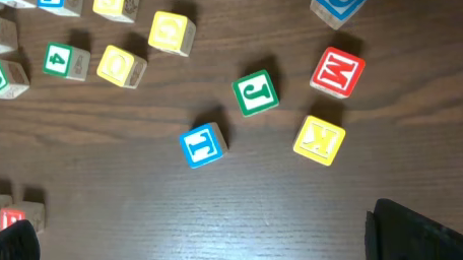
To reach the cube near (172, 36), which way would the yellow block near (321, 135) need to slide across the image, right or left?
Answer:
left
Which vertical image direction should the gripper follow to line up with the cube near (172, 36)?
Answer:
up
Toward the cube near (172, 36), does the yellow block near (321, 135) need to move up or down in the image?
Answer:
up
